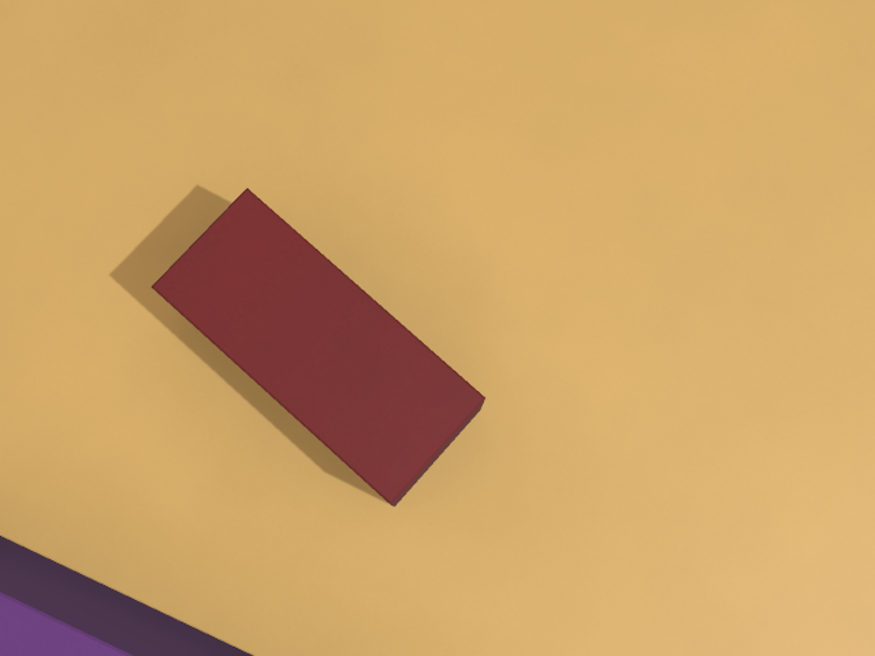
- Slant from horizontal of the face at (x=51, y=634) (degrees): 0
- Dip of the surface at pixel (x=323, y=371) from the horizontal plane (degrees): 0
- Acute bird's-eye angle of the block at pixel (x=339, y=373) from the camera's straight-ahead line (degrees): 50
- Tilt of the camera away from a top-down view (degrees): 11
